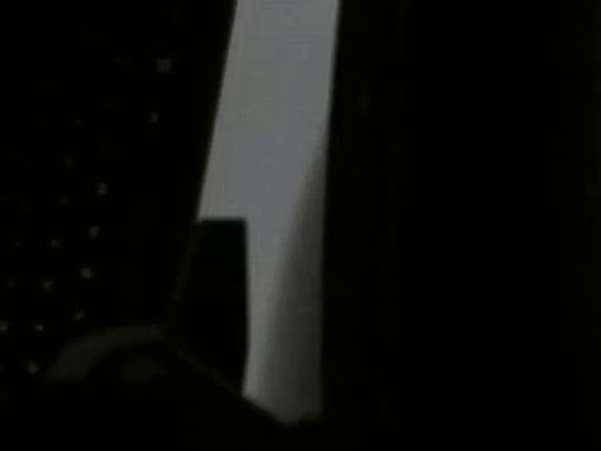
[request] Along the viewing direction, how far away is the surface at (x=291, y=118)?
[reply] 47.6 centimetres.
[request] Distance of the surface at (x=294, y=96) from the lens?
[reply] 47.5 centimetres.
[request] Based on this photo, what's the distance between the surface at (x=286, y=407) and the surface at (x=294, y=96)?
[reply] 13.3 centimetres.
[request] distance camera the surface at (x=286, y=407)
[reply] 47.8 centimetres.
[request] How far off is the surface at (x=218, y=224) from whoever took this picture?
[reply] 15.3 centimetres.
